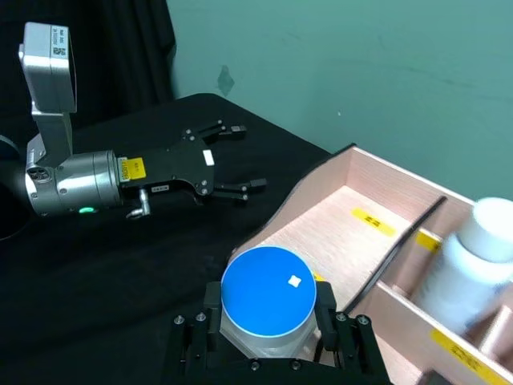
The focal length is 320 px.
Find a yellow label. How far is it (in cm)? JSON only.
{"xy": [358, 212], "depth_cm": 35.0}
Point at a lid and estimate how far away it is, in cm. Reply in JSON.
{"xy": [268, 284], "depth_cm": 15.7}
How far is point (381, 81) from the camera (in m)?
0.470
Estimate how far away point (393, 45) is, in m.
0.433
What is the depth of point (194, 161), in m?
0.336
